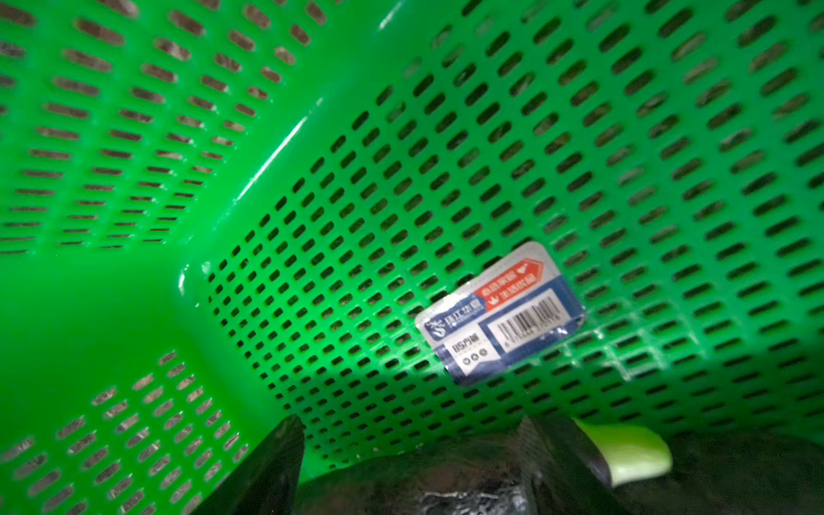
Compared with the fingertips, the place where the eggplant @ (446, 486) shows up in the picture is lower.
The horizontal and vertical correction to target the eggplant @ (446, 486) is 1.4 cm right and 2.6 cm down.
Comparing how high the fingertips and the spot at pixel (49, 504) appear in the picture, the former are higher.
